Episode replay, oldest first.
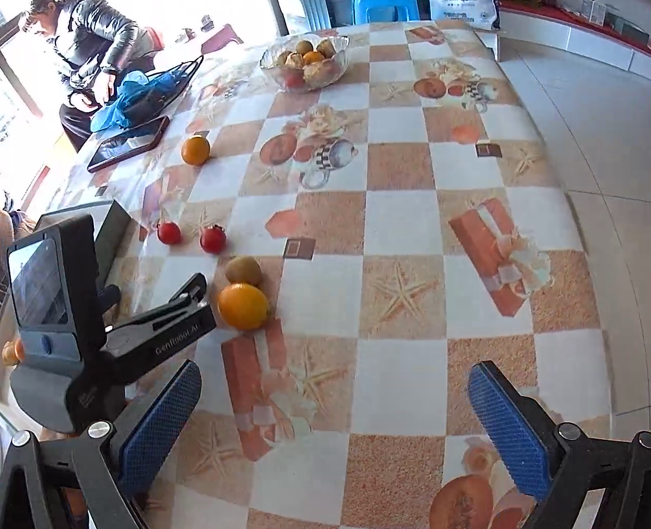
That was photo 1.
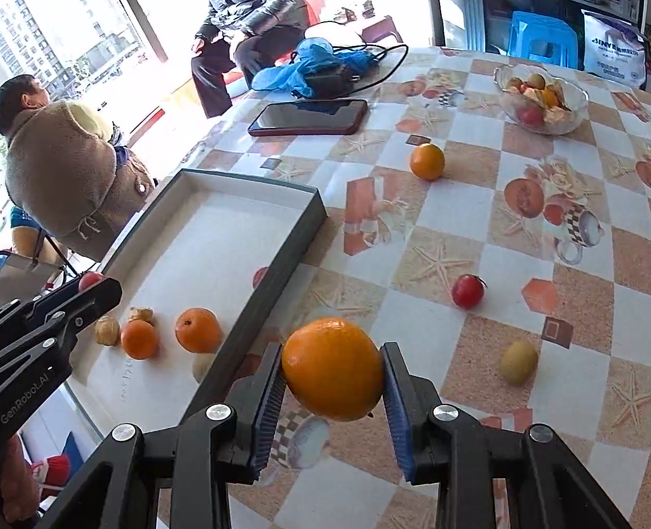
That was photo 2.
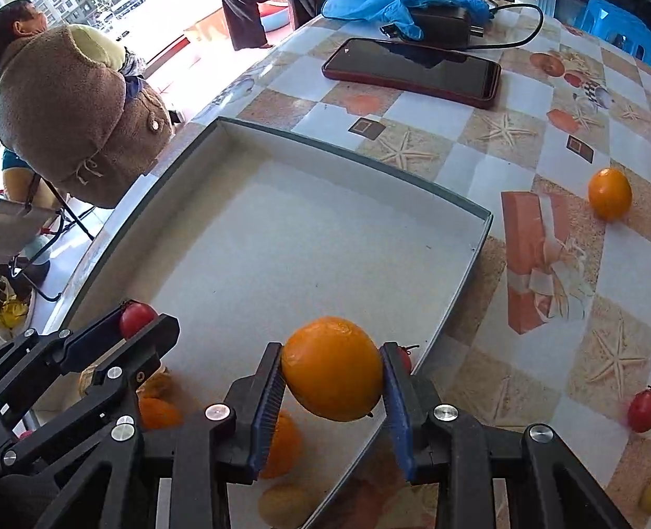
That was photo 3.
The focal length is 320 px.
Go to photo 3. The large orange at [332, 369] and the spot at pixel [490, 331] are 98 mm apart.
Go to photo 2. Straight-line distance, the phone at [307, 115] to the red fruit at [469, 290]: 318 mm.
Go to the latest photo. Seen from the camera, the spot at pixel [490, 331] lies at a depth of 150 mm.
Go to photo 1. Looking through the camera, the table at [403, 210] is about 251 mm away.
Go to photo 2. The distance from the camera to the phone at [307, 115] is 401 mm.
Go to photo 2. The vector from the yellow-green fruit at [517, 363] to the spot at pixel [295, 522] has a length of 179 mm.
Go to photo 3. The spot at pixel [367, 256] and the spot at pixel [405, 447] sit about 124 mm from each other.
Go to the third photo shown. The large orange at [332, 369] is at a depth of 100 mm.
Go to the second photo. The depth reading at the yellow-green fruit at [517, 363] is 169 mm.
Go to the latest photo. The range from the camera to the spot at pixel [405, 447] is 69 mm.
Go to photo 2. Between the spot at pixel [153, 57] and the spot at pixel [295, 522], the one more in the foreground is the spot at pixel [295, 522].
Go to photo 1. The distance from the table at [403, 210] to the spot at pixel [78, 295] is 231 mm.
